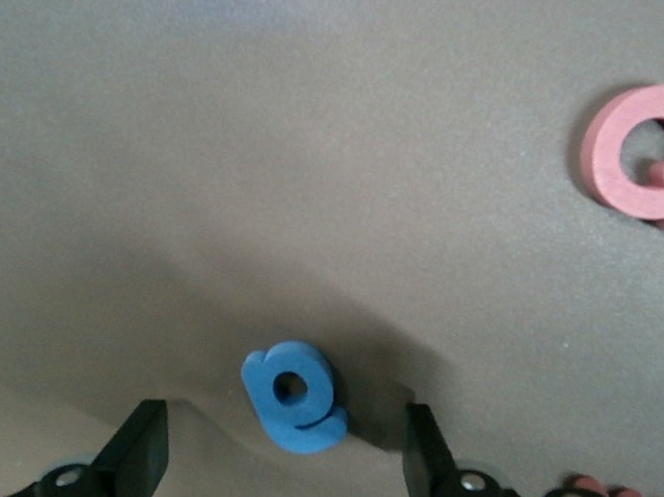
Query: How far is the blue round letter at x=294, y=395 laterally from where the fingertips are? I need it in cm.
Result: 0.4 centimetres right
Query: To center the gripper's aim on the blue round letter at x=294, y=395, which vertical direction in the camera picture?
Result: up
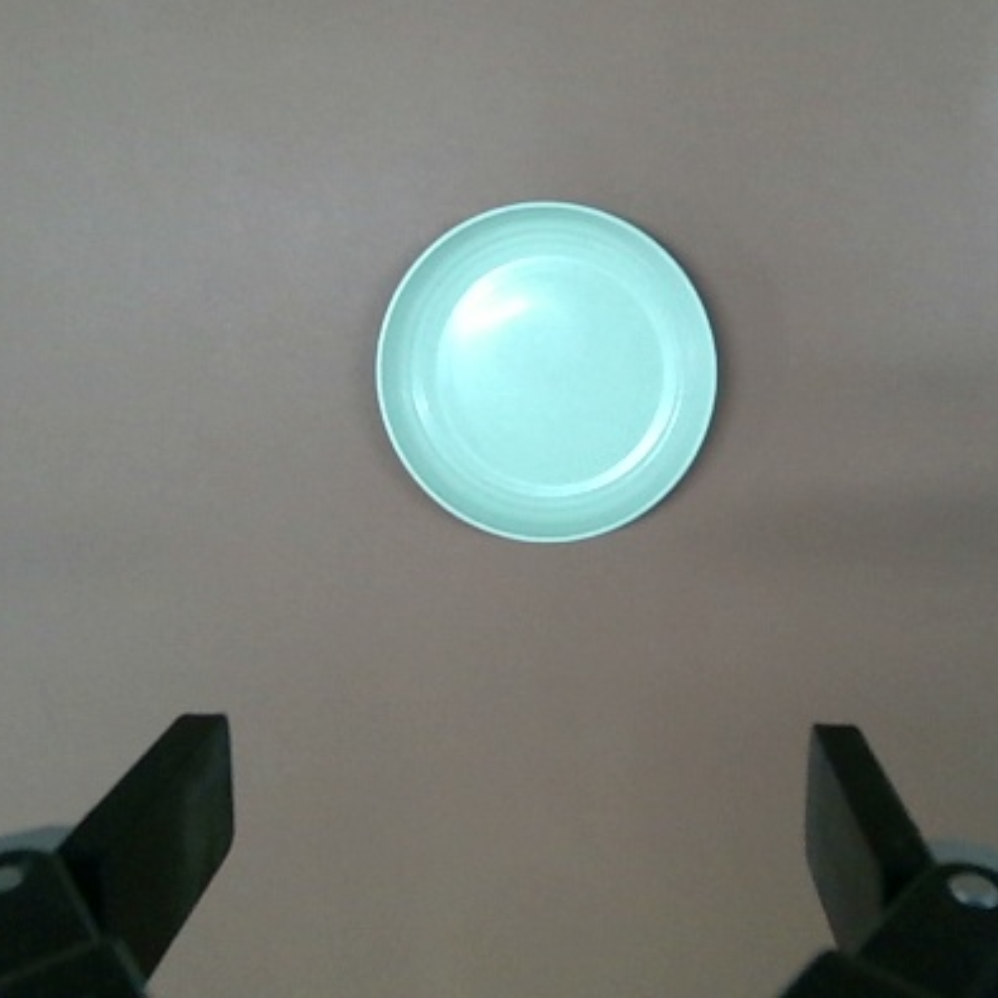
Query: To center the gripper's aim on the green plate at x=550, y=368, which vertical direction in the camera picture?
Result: up
